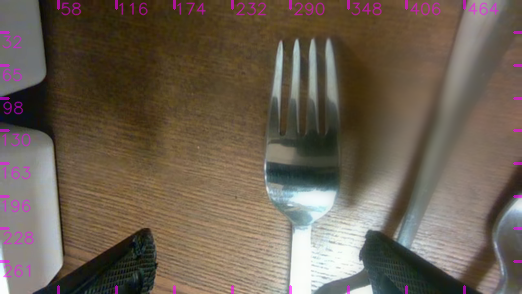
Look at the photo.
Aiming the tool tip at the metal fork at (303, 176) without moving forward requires two centimetres to the right and two centimetres up.
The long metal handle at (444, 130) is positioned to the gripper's right.
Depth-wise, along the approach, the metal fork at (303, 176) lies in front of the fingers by one centimetre.
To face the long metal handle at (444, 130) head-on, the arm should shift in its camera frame up.
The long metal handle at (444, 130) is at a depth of ten centimetres.
